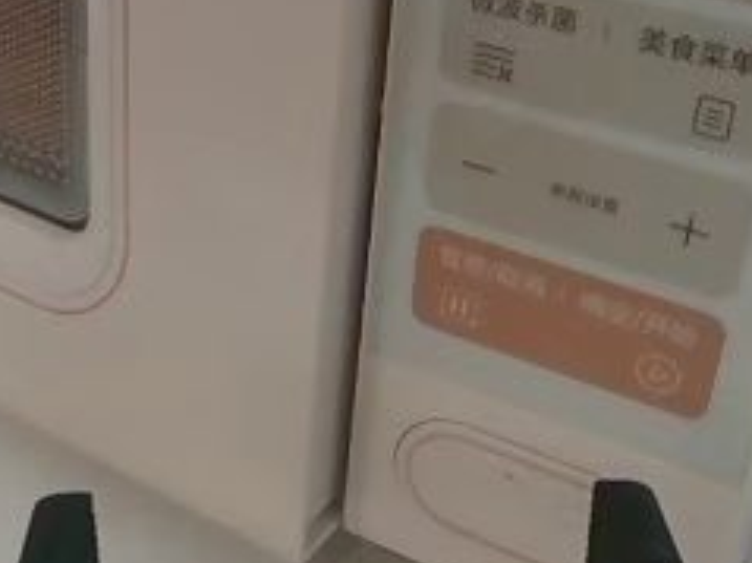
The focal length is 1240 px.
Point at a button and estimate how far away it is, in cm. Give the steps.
Location: (659, 218)
Opposite edges: (429, 152), (744, 244)
Apparent size = √((744 - 429)² + (244 - 152)²) = 328 px
Physical size ≈ 5.8 cm
Depth = focal length × physical size / apparent size = 1240 × 5.8 / 328 = 21.9 cm
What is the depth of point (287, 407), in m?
0.27
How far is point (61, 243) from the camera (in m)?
0.29
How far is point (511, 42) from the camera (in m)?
0.22
